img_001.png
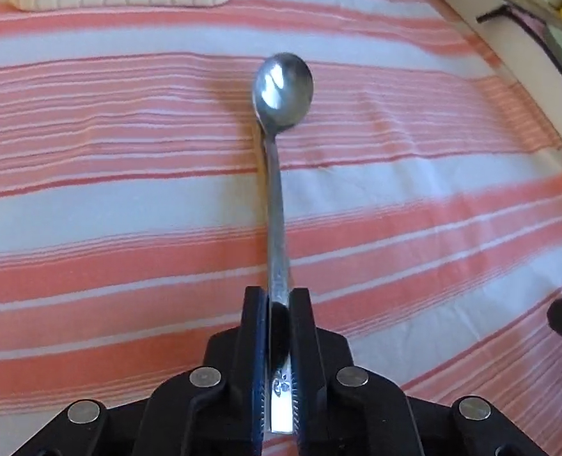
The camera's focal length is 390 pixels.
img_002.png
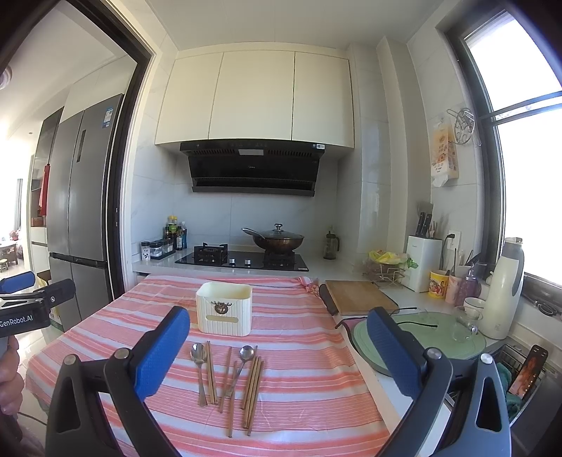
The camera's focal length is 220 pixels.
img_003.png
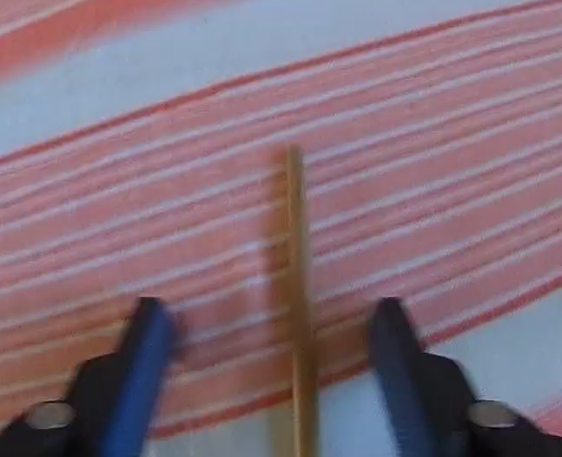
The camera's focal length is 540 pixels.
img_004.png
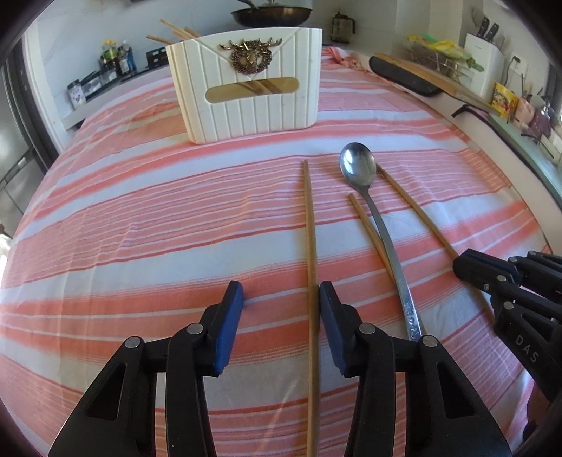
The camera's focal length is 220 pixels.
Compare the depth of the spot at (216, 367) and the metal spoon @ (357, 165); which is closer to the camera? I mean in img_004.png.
the spot at (216, 367)
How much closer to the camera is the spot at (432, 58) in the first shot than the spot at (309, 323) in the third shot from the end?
0.385 meters
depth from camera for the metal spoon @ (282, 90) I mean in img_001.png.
0.186 meters
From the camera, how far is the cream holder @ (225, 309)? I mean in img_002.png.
0.574 meters
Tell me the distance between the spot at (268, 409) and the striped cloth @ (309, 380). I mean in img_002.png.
0.127 meters
